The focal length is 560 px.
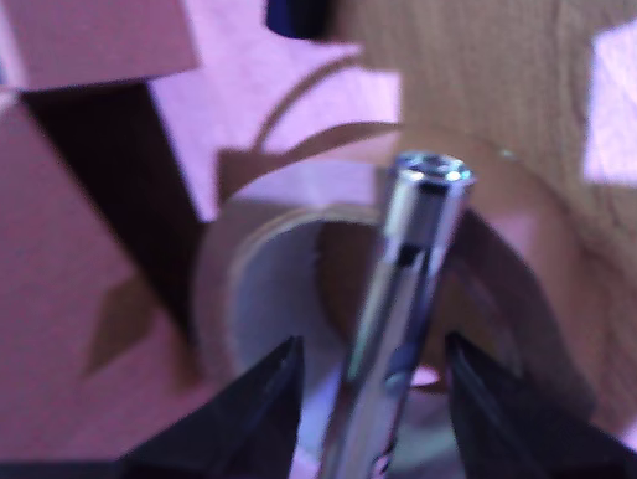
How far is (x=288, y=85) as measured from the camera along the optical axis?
0.608 feet

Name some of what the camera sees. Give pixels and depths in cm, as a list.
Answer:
- silver metal flashlight [399,297]: 11.4 cm

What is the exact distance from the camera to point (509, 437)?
0.286 feet

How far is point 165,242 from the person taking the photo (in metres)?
0.240

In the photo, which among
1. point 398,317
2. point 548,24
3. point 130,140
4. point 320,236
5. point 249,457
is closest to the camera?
point 249,457

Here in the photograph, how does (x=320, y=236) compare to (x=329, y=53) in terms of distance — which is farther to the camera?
(x=320, y=236)

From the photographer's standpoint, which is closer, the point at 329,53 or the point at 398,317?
the point at 398,317

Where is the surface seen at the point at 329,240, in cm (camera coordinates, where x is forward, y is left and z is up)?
(19.7, -0.4, 0.0)

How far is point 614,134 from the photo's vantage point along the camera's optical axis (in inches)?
5.58

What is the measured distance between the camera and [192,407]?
19.1cm

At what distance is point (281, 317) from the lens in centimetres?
18.1

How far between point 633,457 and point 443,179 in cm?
5.4

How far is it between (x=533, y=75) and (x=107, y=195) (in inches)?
7.08

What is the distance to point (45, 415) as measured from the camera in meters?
0.146

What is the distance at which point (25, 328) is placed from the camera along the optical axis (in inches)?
5.68

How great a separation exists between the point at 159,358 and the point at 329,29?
0.377ft

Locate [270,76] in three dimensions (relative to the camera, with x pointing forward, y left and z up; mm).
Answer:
(187, 16, 54)

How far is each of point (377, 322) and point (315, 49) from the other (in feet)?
0.320
